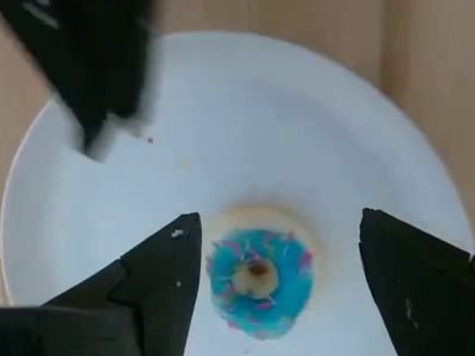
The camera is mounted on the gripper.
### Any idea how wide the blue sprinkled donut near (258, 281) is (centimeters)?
4.3 cm.

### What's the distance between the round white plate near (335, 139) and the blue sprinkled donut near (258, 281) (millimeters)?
65 mm.

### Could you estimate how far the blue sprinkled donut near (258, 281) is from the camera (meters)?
0.157 m.

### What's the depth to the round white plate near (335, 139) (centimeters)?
14.3 cm.

